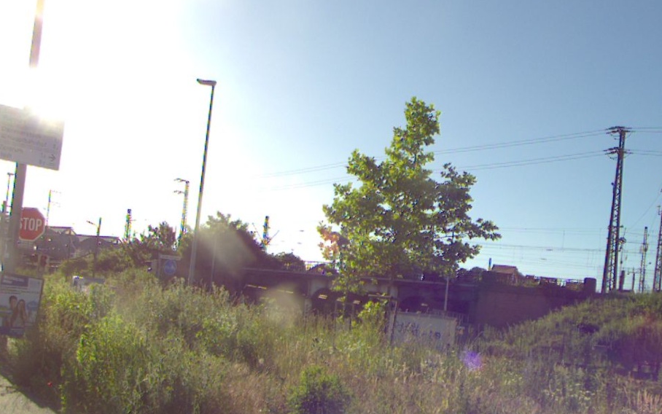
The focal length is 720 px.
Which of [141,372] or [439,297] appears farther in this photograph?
[439,297]

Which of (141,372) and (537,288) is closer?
(141,372)

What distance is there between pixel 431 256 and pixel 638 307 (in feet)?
109

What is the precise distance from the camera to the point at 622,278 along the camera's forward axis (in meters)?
65.5

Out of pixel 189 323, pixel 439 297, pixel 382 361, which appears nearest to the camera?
pixel 382 361

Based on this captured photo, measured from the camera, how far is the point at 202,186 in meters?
25.5

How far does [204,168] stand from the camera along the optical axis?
84.2 feet

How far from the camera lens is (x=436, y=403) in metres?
7.40

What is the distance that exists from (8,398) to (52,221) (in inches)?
540

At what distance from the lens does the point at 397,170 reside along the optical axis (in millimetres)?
17846

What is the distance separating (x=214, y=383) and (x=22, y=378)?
11.4 feet

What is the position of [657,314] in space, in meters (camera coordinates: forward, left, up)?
(43.41, -20.33, -6.37)

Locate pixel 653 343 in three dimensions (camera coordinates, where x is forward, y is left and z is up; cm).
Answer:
(3973, -1851, -744)

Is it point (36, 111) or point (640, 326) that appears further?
point (640, 326)

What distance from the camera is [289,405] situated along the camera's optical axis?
20.2 ft

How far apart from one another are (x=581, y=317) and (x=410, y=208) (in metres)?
31.5

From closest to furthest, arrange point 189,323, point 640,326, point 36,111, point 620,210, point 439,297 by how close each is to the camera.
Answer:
point 36,111, point 189,323, point 640,326, point 439,297, point 620,210

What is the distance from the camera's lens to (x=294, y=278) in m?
60.1

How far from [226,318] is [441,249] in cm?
668

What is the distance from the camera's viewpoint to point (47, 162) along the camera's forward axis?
10.9m

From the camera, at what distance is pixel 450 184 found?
17.2m

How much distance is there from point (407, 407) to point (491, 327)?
145 feet

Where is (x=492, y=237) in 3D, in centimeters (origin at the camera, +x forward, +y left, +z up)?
(1726, -392, -71)
